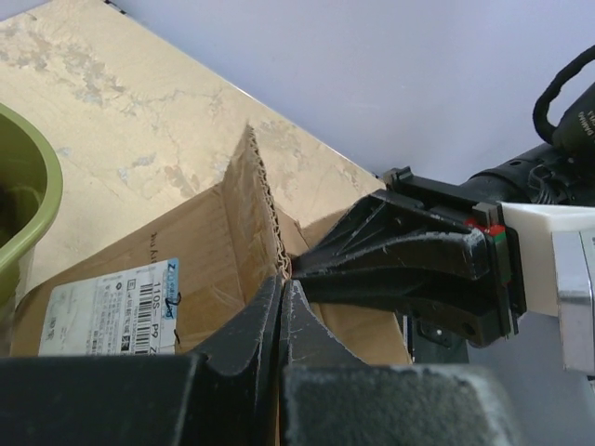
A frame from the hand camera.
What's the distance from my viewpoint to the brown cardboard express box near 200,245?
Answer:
198 mm
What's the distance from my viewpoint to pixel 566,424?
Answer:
665 mm
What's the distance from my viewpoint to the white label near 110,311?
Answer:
215 mm
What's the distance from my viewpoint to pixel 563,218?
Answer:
144 mm
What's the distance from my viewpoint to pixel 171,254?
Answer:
207 mm
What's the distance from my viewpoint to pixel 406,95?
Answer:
712 mm
